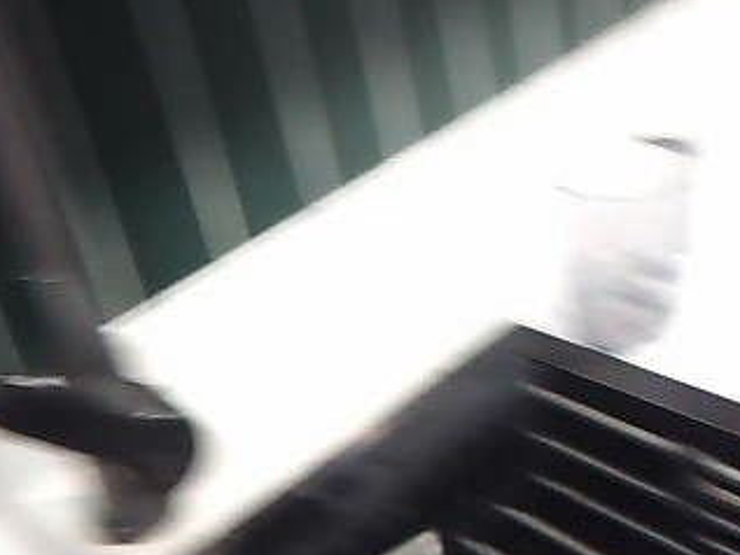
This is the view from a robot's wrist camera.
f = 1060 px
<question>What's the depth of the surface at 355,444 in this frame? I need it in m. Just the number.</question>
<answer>0.540</answer>
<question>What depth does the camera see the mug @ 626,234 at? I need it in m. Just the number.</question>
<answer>0.553</answer>
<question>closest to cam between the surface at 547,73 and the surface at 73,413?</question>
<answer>surface at 73,413</answer>
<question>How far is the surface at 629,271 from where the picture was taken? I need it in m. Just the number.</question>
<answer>0.569</answer>
